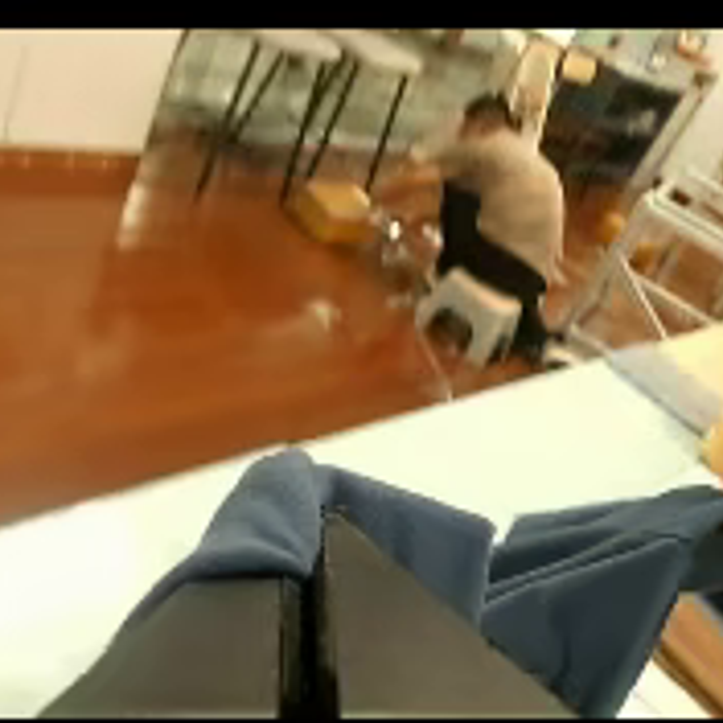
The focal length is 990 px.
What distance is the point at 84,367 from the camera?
279.9 centimetres

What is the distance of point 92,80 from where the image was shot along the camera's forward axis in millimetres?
3488

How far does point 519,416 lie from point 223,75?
3277 millimetres

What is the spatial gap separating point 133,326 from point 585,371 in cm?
170.3

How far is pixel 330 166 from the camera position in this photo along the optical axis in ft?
16.27

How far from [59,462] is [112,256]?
1169 mm

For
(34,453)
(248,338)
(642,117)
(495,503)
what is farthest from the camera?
(642,117)

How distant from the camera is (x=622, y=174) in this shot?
624.9 cm

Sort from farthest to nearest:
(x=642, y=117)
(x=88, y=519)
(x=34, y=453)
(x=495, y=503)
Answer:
(x=642, y=117), (x=34, y=453), (x=495, y=503), (x=88, y=519)

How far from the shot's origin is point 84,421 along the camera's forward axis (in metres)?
2.60

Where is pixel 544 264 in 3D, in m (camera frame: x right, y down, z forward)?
(0.678, -0.359, 3.716)

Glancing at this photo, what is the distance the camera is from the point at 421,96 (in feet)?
16.88

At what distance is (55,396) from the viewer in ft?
8.63

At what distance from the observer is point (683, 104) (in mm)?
6044

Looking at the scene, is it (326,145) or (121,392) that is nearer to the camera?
(121,392)

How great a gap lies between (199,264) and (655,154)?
3618 millimetres

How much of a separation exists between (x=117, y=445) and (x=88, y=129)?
60.37 inches

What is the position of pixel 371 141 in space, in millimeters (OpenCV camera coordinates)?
(52, -1131, 5115)

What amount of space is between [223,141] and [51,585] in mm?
3923

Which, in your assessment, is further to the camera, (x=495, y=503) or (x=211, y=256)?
(x=211, y=256)

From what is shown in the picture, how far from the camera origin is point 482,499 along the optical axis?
128.8 cm

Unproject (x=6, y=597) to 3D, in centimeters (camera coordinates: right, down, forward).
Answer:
(-29.3, 19.5, 79.7)

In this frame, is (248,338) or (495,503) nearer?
(495,503)
